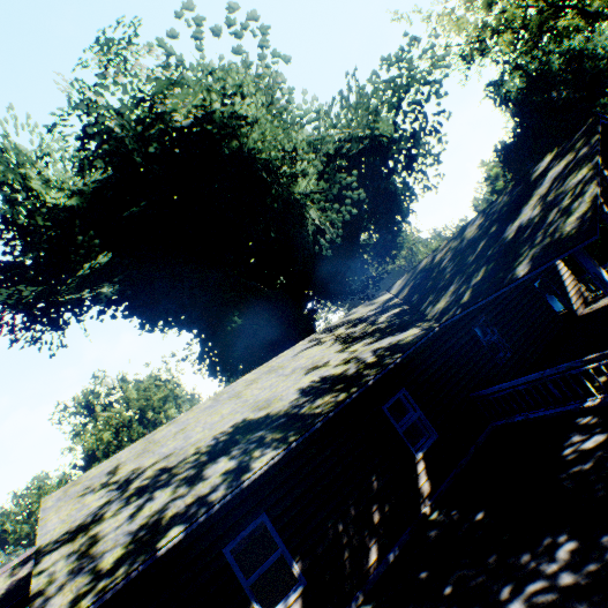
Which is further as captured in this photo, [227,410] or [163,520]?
[227,410]

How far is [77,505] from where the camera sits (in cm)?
884

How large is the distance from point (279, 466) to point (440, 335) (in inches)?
265

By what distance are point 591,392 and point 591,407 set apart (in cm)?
81

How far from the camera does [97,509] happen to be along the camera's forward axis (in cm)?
816

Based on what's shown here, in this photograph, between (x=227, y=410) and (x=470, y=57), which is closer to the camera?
(x=227, y=410)

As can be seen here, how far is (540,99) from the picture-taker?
63.3 m

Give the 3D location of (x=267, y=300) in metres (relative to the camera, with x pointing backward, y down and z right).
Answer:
(-24.48, -0.22, -2.44)

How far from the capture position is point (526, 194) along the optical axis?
36.1 ft

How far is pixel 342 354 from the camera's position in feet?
37.5

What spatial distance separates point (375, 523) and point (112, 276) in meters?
18.6

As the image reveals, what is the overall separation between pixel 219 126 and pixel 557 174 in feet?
47.3

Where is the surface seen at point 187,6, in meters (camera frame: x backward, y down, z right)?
(-20.69, -16.57, -6.49)

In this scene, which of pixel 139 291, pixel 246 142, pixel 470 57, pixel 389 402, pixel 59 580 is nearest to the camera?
pixel 59 580

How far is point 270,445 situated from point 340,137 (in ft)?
62.8

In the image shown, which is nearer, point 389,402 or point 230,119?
point 389,402

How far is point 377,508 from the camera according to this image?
868 centimetres

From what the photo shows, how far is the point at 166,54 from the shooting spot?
68.8 feet

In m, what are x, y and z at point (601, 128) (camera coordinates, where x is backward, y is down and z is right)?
(-10.89, -5.22, 8.88)

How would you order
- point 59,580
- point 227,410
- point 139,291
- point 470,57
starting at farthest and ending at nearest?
point 470,57, point 139,291, point 227,410, point 59,580

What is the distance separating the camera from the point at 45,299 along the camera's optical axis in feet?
54.9

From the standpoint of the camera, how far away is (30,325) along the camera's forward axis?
1753cm

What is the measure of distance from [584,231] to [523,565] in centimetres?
609
